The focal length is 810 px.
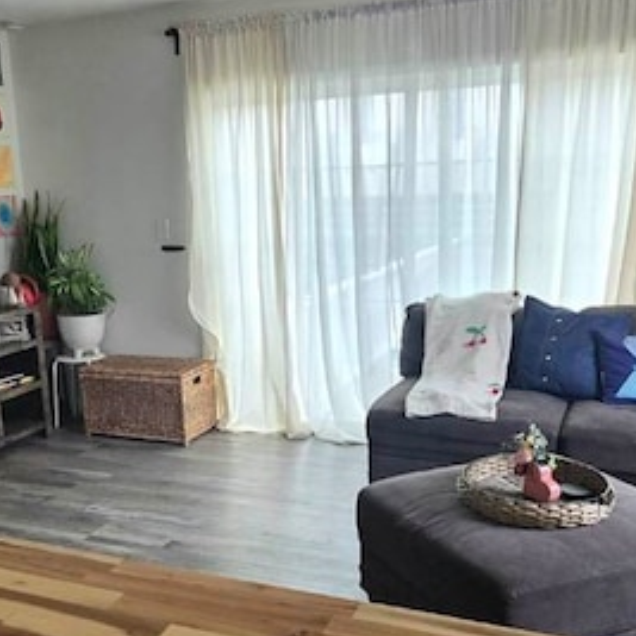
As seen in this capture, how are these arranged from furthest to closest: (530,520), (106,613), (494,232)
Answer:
1. (494,232)
2. (530,520)
3. (106,613)

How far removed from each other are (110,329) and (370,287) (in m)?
1.69

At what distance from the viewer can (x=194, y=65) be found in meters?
4.45

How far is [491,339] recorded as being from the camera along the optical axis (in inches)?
142

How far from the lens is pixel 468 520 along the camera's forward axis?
2.22 meters

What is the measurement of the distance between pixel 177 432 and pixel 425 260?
62.5 inches

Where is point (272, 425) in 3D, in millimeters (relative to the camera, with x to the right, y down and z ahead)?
(-274, 622, 4585)

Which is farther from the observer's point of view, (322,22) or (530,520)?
(322,22)

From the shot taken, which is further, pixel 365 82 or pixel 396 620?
pixel 365 82

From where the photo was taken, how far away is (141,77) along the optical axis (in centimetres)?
464

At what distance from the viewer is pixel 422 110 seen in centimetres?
417

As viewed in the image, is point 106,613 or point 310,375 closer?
point 106,613

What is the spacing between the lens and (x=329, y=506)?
351 centimetres

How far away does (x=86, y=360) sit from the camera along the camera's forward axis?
463cm

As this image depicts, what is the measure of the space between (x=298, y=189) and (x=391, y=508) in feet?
7.84

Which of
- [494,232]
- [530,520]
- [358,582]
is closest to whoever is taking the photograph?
[530,520]

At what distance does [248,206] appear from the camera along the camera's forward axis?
4.48m

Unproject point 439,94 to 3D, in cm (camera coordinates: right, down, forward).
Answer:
(56, -106, 414)

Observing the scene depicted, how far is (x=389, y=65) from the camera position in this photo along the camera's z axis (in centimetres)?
418

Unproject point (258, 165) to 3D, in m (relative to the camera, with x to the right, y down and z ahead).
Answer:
(-0.34, -0.80, 4.42)

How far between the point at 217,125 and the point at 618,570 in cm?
322

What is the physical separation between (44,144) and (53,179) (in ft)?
0.71

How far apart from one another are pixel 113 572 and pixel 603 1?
3626 millimetres
